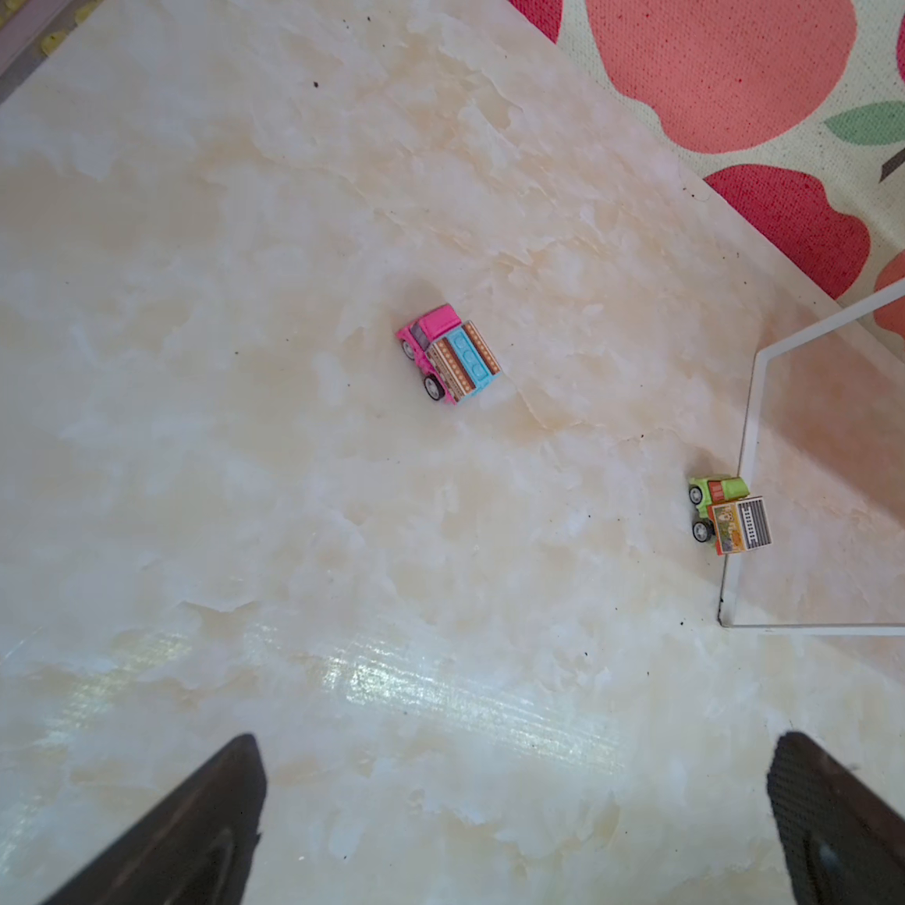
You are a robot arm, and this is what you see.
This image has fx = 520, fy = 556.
Q1. If this photo were turned upside down, would the pink-and-blue truck at x=448, y=365 show up to the left or right of the green-cab truck at x=729, y=516?
A1. right

Q2. Making a two-panel strip of the green-cab truck at x=729, y=516 and the pink-and-blue truck at x=448, y=365 arranged as they are in the photo, which panel goes on the left, the pink-and-blue truck at x=448, y=365 or the green-cab truck at x=729, y=516?
A2. the pink-and-blue truck

